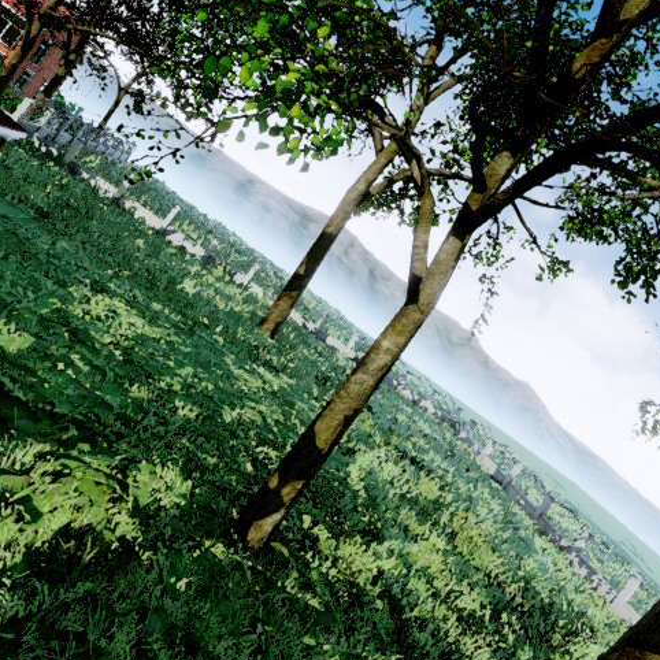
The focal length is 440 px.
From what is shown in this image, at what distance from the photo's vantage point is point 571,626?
16.2 meters

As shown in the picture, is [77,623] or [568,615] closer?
[77,623]

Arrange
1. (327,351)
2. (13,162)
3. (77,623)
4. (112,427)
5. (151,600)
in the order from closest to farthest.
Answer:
(77,623), (151,600), (112,427), (13,162), (327,351)

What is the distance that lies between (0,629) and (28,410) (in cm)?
408

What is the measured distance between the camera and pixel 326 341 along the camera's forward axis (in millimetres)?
34658

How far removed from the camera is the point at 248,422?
1419cm

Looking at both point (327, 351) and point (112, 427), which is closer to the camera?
point (112, 427)

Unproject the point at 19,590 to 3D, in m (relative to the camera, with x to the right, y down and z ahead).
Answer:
(-3.67, 3.08, 5.93)

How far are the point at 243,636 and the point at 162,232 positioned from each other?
27.0m

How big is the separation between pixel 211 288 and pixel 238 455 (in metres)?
13.4

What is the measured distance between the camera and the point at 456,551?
51.6 feet

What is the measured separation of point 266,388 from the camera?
58.4ft

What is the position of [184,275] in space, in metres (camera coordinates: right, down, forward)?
(-7.57, -2.95, 23.74)

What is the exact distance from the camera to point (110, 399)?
10.3 metres

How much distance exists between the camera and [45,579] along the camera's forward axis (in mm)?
6323

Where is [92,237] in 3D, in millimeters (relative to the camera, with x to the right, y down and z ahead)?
(-10108, -4063, 19618)

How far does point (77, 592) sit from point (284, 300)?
724 inches

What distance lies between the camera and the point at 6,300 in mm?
11339

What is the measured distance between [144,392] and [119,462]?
290 cm

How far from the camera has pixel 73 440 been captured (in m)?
8.72

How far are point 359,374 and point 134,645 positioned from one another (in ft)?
17.7

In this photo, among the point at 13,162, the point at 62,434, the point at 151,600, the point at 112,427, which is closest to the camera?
the point at 151,600

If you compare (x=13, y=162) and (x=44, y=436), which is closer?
(x=44, y=436)
